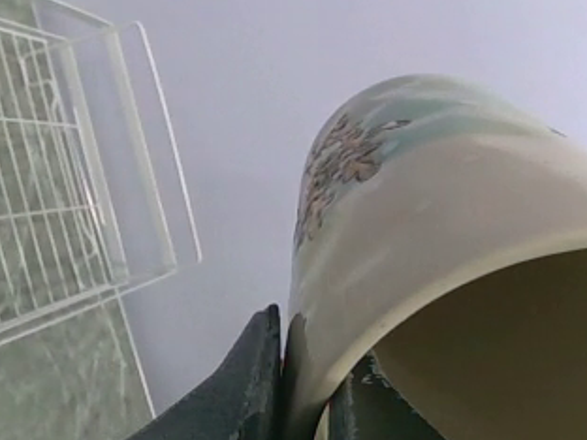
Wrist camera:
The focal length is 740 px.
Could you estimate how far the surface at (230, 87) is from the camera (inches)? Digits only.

34.4

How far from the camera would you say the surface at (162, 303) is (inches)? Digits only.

36.3

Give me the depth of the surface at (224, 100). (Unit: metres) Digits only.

0.877

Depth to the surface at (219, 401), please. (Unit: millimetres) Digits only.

97

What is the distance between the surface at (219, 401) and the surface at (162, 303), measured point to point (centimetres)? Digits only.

84.3

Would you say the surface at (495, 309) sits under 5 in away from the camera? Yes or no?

No

